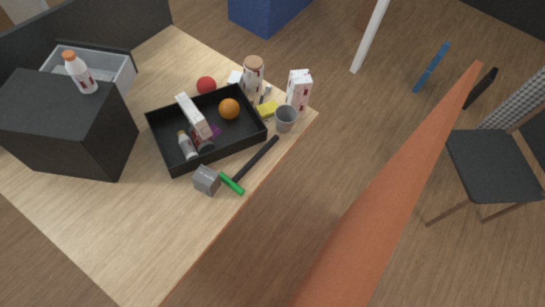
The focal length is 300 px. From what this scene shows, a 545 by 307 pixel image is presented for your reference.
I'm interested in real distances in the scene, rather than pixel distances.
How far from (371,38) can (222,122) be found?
62.52 inches

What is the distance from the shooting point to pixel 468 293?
1.70m

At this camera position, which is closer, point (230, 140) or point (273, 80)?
point (230, 140)

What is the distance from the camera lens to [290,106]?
116.7 cm

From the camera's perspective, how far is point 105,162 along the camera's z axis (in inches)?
37.06

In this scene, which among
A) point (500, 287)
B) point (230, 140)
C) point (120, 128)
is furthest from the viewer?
point (500, 287)

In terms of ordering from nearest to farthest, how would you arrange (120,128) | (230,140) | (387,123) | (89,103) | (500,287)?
1. (89,103)
2. (120,128)
3. (230,140)
4. (500,287)
5. (387,123)

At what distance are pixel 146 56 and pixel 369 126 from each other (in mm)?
1592

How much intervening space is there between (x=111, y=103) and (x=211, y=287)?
1.11 metres

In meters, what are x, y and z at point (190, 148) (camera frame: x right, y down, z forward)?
(-0.294, -0.019, 1.081)

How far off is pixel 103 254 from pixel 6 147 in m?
0.43

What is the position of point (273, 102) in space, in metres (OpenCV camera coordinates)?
(0.004, -0.214, 1.253)

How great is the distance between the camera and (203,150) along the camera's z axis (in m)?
1.09

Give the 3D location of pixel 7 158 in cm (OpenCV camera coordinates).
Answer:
(-92.3, 1.6, 105.0)

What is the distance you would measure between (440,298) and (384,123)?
3.925 ft

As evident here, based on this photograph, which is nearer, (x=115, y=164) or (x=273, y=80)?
(x=115, y=164)

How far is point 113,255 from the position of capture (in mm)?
920

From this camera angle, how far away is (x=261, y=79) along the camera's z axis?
1.25 metres

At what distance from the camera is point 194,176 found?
0.98 metres

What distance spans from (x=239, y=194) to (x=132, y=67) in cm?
59.1

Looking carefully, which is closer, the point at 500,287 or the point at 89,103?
the point at 89,103

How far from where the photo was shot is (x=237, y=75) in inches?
49.88

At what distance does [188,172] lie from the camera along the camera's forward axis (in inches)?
42.63
